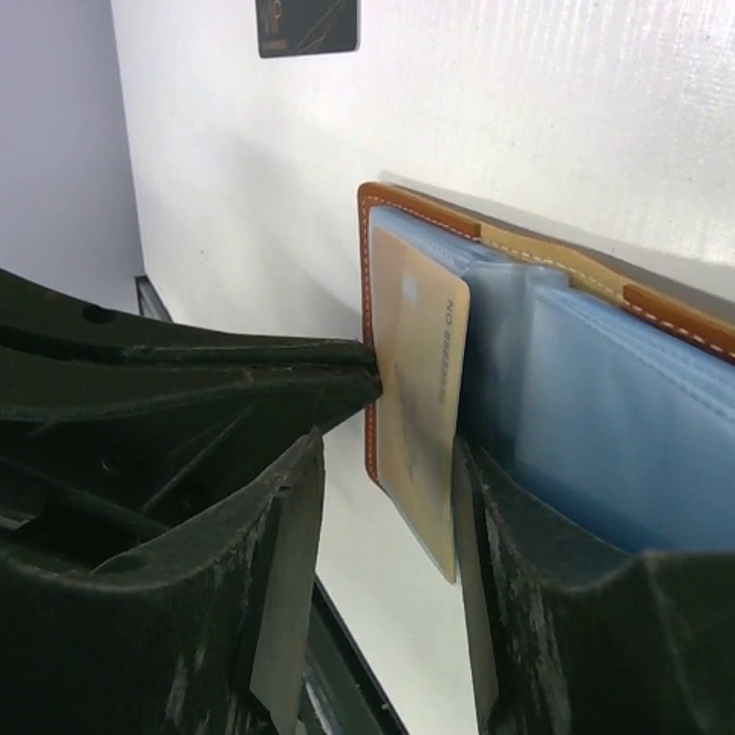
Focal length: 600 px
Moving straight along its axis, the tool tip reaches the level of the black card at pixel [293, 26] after 14.5 cm.
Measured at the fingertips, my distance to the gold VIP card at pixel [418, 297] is 3.9 cm.
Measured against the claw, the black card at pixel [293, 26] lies left.
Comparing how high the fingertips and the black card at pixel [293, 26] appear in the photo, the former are lower.
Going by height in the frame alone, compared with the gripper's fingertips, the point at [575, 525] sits lower.
